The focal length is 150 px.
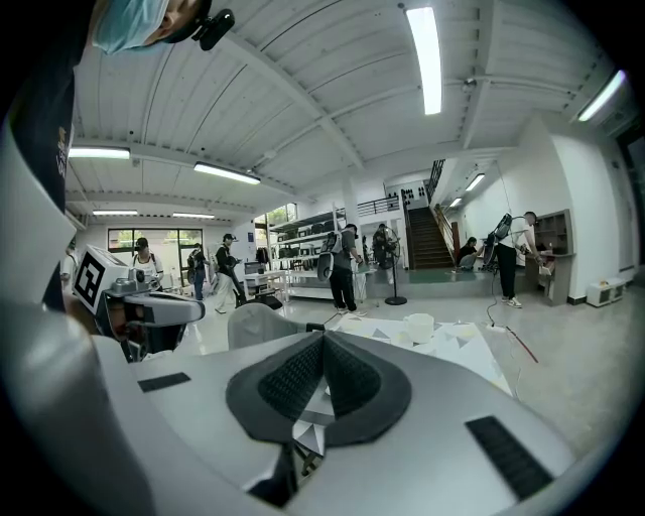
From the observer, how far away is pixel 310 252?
3251 mm

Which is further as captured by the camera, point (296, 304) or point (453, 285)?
point (296, 304)

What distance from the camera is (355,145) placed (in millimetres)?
2387

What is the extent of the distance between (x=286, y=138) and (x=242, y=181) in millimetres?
1686

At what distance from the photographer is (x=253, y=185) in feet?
11.151

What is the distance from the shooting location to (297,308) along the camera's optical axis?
115.44 inches

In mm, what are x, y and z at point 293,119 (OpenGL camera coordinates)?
(-436, 1925, -1671)

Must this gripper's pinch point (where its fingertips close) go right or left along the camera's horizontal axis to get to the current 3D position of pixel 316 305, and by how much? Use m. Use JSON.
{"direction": "left", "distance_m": 0.159}

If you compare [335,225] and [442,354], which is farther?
[335,225]

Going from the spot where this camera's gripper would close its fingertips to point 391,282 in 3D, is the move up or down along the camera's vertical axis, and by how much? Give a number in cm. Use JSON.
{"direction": "down", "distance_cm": 45.9}

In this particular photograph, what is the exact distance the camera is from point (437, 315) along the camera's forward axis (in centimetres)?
181.0

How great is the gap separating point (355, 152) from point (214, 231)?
5.303m

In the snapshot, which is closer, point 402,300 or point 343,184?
point 402,300

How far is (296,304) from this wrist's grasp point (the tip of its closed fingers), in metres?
3.257

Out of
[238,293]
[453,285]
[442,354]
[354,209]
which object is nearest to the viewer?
[442,354]

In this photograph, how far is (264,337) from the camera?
30.84 inches

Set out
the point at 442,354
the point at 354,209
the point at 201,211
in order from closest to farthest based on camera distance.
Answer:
the point at 442,354 → the point at 354,209 → the point at 201,211

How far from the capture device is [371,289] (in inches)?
123.75

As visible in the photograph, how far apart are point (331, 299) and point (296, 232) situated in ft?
5.732

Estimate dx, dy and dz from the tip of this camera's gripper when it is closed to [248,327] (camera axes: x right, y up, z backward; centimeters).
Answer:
(-40.1, -31.6, -61.6)

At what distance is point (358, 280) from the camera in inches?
120.00

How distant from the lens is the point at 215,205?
3.791 metres

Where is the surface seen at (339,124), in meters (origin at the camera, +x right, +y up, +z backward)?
(0.208, 1.994, -1.851)

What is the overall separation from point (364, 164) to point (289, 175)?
169.5cm

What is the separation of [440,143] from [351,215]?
7.615 ft

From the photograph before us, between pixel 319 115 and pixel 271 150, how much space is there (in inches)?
35.86

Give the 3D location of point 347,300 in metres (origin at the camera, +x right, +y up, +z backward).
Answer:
(0.359, -0.703, -2.422)
